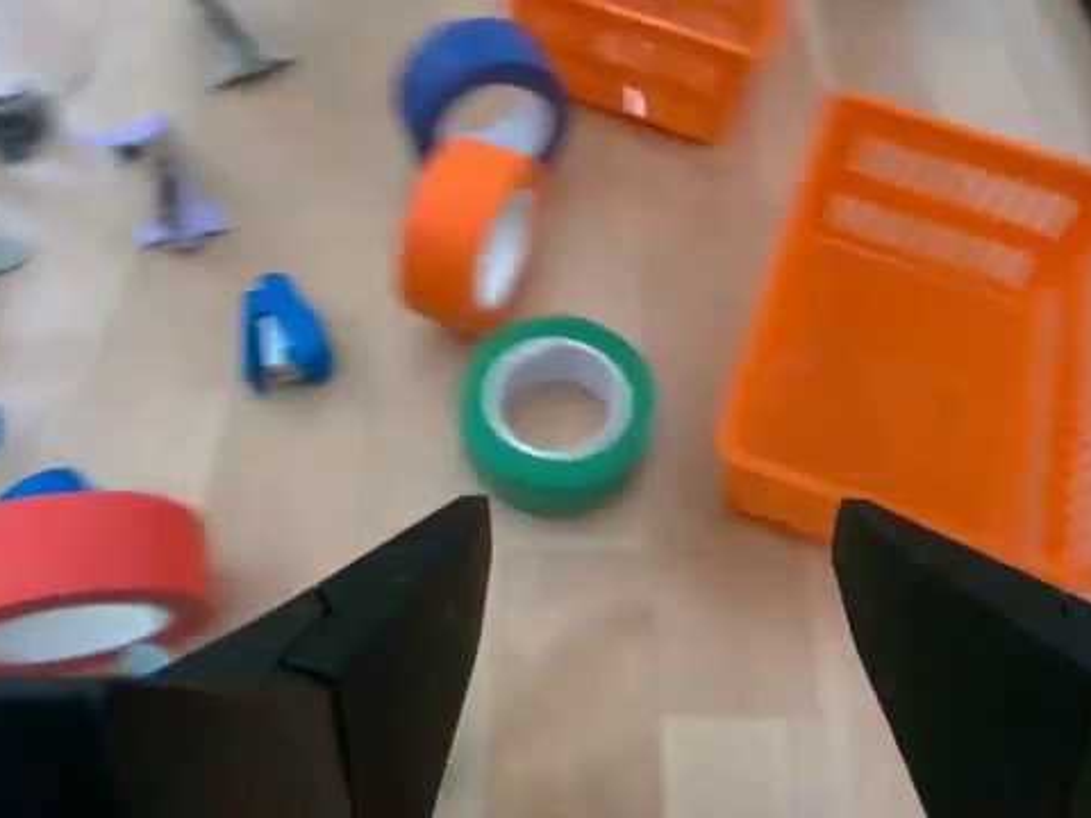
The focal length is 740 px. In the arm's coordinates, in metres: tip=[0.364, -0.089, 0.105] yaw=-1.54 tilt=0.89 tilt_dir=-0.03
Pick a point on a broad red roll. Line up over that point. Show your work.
Broad red roll: pixel (60, 576)
Going straight down, the gripper lands at: (610, 679)
Error right in the image ≈ -0.127 m
Error up in the image ≈ 0.011 m
Image right, in the arm's axes = (cos(yaw), sin(yaw)) = (cos(-1.54), sin(-1.54)) = (0.031, -1.000)
Image up, in the arm's axes = (-sin(yaw), cos(yaw)) = (1.000, 0.031)
Move = error right × image right + error up × image up = -0.127 × (0.031, -1.000) + 0.011 × (1.000, 0.031) = (0.007, 0.127) m
Goal = tip + move = (0.364, -0.089) + (0.007, 0.127) = (0.371, 0.038) m
Length of the move = √(0.007² + 0.127²) = 0.127 m
Lined up before the move (within 0.02 m)? 0.127 ≥ 0.02, so no
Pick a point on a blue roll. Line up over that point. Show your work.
Blue roll: pixel (480, 80)
Going straight down, the gripper lands at: (610, 679)
Error right in the image ≈ -0.047 m
Error up in the image ≈ 0.183 m
Image right, in the arm's axes = (cos(yaw), sin(yaw)) = (cos(-1.54), sin(-1.54)) = (0.031, -1.000)
Image up, in the arm's axes = (-sin(yaw), cos(yaw)) = (1.000, 0.031)
Move = error right × image right + error up × image up = -0.047 × (0.031, -1.000) + 0.183 × (1.000, 0.031) = (0.182, 0.053) m
Goal = tip + move = (0.364, -0.089) + (0.182, 0.053) = (0.546, -0.036) m
Length of the move = √(0.182² + 0.053²) = 0.190 m
Lined up before the move (within 0.02 m)? 0.190 ≥ 0.02, so no
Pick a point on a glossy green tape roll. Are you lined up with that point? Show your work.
Glossy green tape roll: pixel (555, 416)
Going straight down, the gripper lands at: (610, 679)
Error right in the image ≈ -0.018 m
Error up in the image ≈ 0.086 m
Image right, in the arm's axes = (cos(yaw), sin(yaw)) = (cos(-1.54), sin(-1.54)) = (0.031, -1.000)
Image up, in the arm's axes = (-sin(yaw), cos(yaw)) = (1.000, 0.031)
Move = error right × image right + error up × image up = -0.018 × (0.031, -1.000) + 0.086 × (1.000, 0.031) = (0.085, 0.021) m
Goal = tip + move = (0.364, -0.089) + (0.085, 0.021) = (0.449, -0.068) m
Length of the move = √(0.085² + 0.021²) = 0.088 m
Lined up (within 0.02 m)? 0.088 ≥ 0.02, so no
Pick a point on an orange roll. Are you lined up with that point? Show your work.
Orange roll: pixel (471, 235)
Going straight down, the gripper lands at: (610, 679)
Error right in the image ≈ -0.045 m
Error up in the image ≈ 0.115 m
Image right, in the arm's axes = (cos(yaw), sin(yaw)) = (cos(-1.54), sin(-1.54)) = (0.031, -1.000)
Image up, in the arm's axes = (-sin(yaw), cos(yaw)) = (1.000, 0.031)
Move = error right × image right + error up × image up = -0.045 × (0.031, -1.000) + 0.115 × (1.000, 0.031) = (0.114, 0.049) m
Goal = tip + move = (0.364, -0.089) + (0.114, 0.049) = (0.478, -0.040) m
Length of the move = √(0.114² + 0.049²) = 0.124 m
Lined up (within 0.02 m)? 0.124 ≥ 0.02, so no
